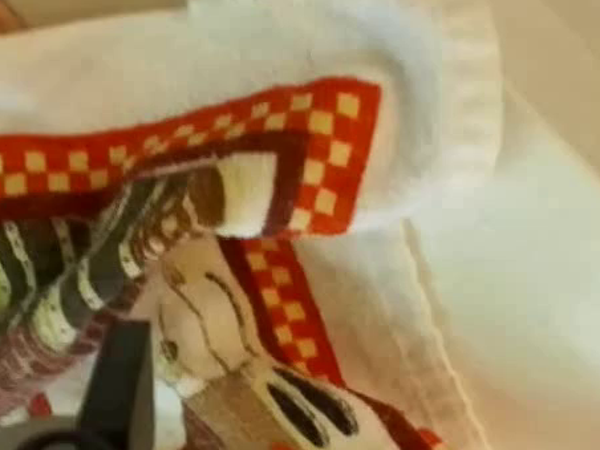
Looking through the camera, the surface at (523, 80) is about 262 millimeters away.
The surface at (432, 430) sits 326 millimeters from the camera.
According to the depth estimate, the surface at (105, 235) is 282 millimeters from the camera.
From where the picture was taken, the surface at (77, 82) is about 289 millimeters away.
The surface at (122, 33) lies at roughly 289 millimeters from the camera.
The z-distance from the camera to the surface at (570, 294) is 284 millimeters.
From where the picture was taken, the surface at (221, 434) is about 315 millimeters away.
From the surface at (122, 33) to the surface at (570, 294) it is 151 millimeters.
